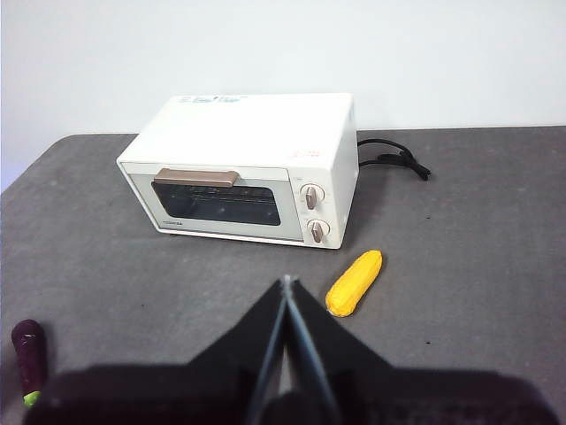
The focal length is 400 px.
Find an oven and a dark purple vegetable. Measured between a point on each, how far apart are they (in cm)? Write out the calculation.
Oven: at (252, 168), depth ≈ 58.6 cm
Dark purple vegetable: at (29, 352), depth ≈ 60.7 cm
Gap across the image ≈ 44.0 cm
Depth gap = 60.7 − 58.6 = 2.1 cm
Distance = √(gap across the image² + depth gap²) = √(44.0² + 2.1²) = 44.1 cm
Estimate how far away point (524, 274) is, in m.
0.609
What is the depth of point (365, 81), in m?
0.869
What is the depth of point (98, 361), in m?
0.620
